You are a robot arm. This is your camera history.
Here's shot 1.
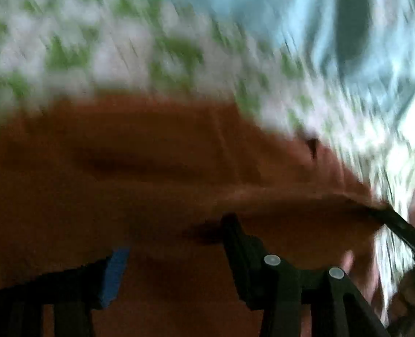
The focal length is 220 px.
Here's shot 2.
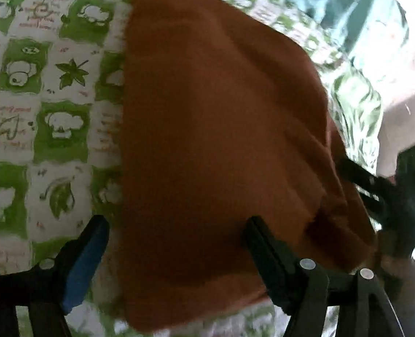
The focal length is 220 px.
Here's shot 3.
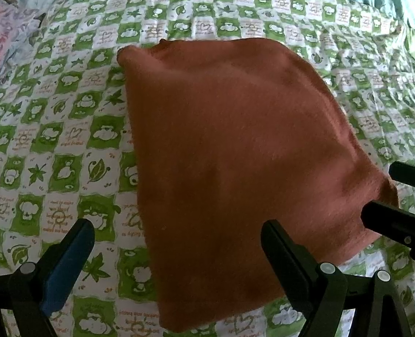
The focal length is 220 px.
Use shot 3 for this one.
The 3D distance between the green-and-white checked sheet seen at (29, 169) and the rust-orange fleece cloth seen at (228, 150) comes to 22 cm.
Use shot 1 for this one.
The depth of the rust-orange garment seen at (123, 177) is 13 cm.
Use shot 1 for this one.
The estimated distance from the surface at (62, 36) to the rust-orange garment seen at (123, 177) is 11 cm.
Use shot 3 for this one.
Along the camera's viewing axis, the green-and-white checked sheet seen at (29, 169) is 19 cm out.
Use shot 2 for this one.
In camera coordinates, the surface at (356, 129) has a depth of 49 cm.
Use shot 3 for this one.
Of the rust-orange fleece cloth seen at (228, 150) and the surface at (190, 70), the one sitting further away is the surface at (190, 70).
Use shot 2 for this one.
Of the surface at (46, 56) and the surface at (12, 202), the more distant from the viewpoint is the surface at (46, 56).
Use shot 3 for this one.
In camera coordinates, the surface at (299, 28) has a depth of 34 cm.
